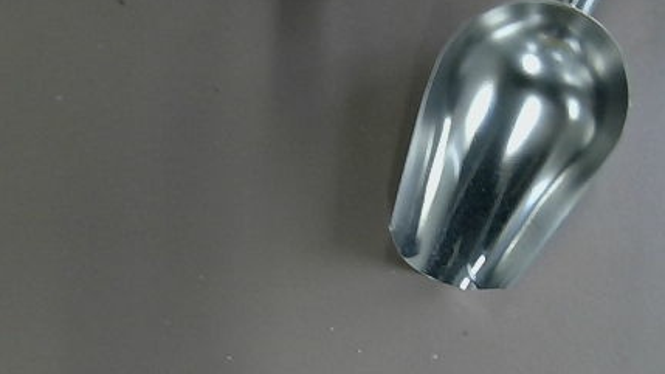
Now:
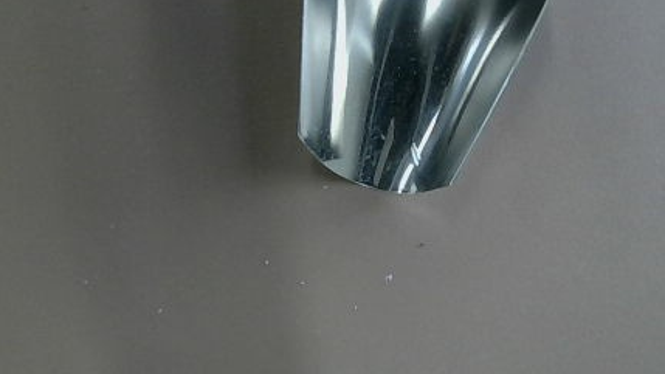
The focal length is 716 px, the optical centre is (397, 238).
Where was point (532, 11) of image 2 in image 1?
[593, 164]
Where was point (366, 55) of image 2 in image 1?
[454, 173]
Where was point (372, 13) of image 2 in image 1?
[466, 141]
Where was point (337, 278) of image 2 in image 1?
[390, 352]
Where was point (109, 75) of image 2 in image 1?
[226, 148]
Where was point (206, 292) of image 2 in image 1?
[275, 347]
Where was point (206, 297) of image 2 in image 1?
[274, 351]
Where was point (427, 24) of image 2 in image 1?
[506, 158]
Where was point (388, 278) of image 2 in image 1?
[433, 358]
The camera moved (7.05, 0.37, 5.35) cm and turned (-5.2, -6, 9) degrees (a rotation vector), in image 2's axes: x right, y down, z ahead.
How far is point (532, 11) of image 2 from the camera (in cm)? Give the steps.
Match in image 1: (593, 164)
Lens distortion: small
Without the rotation = (593, 164) rotated by (5.2, 6, -9) degrees = (660, 56)
Shift in x = 660 - 532 = 128 px
Pixels from centre = 660 - 397 = 263 px
Depth = (focal length * move right - pixels from centre * move ahead) / shift = (716 * 7.05 - 263 * 5.35) / 128 = (5047.8 - 1407.05) / 128 = 3640.75 / 128 = 28.4 cm
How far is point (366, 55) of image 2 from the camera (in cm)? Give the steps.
Match in image 1: (454, 173)
Lens distortion: small
Without the rotation = (454, 173) rotated by (5.2, 6, -9) degrees = (515, 91)
Shift in x = 515 - 366 = 149 px
Pixels from centre = 515 - 397 = 118 px
Depth = (focal length * move right - pixels from centre * move ahead) / shift = (716 * 7.05 - 118 * 5.35) / 149 = (5047.8 - 631.3) / 149 = 4416.5 / 149 = 29.6 cm
